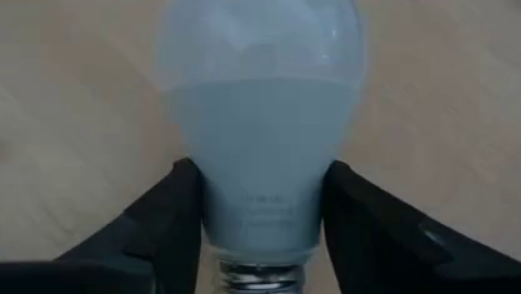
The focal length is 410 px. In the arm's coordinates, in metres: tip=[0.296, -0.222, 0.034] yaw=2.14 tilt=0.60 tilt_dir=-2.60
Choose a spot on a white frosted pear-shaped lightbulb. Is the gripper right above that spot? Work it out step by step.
White frosted pear-shaped lightbulb: at (260, 71)
Spot straight below the gripper: (263, 180)
Error right in the picture ~ -0.002 m
Error up in the picture ~ 0.024 m
Picture right, in the arm's axes = (cos(yaw), sin(yaw)) = (cos(2.14), sin(2.14)) = (-0.539, 0.842)
Picture up, in the arm's axes = (-sin(yaw), cos(yaw)) = (-0.842, -0.539)
Move = error right * picture right + error up * picture up = -0.002 * (-0.539, 0.842) + 0.024 * (-0.842, -0.539) = (-0.019, -0.015) m
New position = tip + move = (0.296, -0.222) + (-0.019, -0.015) = (0.277, -0.237) m
Length of the move = sqrt((-0.019)**2 + (-0.015)**2) = 0.024 m
Lined up (within 0.02 m)? 0.024 >= 0.02, so no
